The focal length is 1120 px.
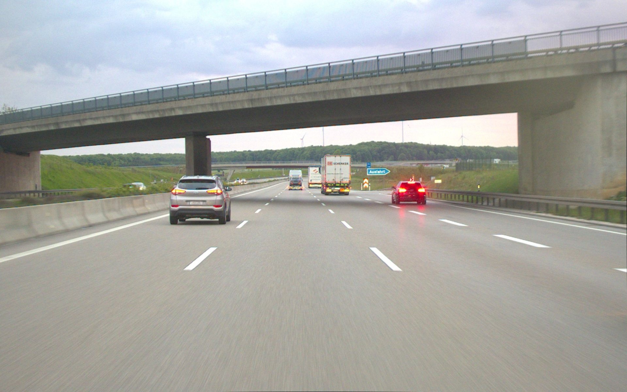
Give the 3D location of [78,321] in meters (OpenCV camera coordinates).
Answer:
(-2.38, 1.32, 11.45)

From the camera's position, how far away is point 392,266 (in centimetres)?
1895

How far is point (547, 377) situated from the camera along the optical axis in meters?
8.44

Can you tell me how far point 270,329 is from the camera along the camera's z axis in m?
11.0

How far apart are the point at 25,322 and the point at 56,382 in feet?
11.3

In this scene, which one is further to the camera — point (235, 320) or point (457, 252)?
point (457, 252)

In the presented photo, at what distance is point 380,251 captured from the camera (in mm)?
23010

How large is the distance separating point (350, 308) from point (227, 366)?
4.24m

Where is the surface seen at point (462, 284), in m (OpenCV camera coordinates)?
(2.14, 1.30, 15.90)

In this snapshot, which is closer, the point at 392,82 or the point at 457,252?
the point at 457,252

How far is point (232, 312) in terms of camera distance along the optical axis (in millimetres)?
12484

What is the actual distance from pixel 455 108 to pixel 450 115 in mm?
5970

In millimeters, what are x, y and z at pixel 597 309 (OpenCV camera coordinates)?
(3300, 1351, 12925)

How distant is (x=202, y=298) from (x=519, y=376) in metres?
6.18

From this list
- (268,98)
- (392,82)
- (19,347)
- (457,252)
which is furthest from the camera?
(268,98)

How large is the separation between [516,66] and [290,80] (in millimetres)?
19048

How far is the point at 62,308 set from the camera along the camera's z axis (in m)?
12.8

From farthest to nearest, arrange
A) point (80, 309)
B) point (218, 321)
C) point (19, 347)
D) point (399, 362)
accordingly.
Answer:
point (80, 309) > point (218, 321) > point (19, 347) > point (399, 362)

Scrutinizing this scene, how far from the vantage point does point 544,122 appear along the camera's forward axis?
66519 mm

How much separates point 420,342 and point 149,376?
2.85 meters

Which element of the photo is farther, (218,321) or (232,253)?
(232,253)

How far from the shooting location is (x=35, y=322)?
37.9 feet

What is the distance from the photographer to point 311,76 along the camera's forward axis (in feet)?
226
